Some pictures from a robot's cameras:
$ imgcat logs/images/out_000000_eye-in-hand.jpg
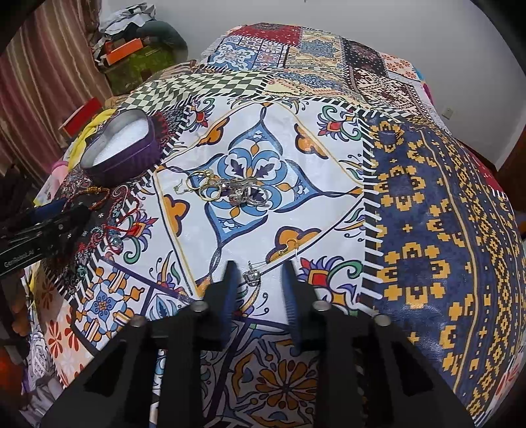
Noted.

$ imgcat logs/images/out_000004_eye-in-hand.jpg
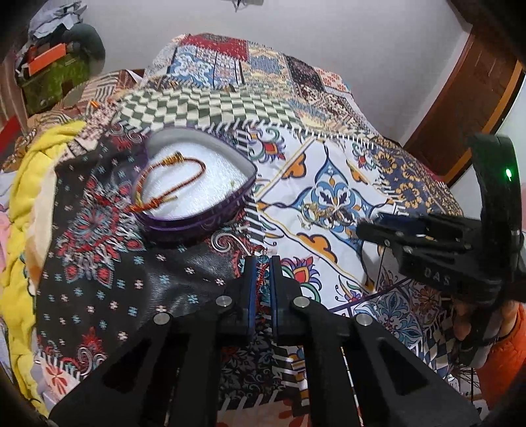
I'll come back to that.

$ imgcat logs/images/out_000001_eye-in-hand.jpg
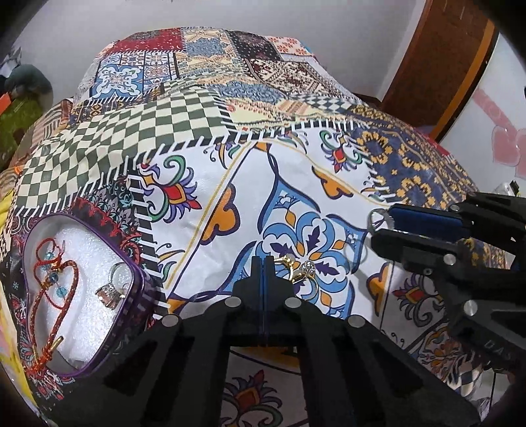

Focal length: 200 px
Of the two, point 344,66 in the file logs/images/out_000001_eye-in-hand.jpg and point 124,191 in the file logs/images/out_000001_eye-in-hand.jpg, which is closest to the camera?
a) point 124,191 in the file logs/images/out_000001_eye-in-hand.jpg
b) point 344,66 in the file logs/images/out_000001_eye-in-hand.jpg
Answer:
a
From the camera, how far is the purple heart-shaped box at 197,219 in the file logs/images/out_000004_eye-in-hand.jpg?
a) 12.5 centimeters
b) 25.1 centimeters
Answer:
a
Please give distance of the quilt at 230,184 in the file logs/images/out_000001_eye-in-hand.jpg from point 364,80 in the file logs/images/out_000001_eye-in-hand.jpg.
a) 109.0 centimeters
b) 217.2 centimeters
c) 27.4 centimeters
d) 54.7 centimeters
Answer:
b
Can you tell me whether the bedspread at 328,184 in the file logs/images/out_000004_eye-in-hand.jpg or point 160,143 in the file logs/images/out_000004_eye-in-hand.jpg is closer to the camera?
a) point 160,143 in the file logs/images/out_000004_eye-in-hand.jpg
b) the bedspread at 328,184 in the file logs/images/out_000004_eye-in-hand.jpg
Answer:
a
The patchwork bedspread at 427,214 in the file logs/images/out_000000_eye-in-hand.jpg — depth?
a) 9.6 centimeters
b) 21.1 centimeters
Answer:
a
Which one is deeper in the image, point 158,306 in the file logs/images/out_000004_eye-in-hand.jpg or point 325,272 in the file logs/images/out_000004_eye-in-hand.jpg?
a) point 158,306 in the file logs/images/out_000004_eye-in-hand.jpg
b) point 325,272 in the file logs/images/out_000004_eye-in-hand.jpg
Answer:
b
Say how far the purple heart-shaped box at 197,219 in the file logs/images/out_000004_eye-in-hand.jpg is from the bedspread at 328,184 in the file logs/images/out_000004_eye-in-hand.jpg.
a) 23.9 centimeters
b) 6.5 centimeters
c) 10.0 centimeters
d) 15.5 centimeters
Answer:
d
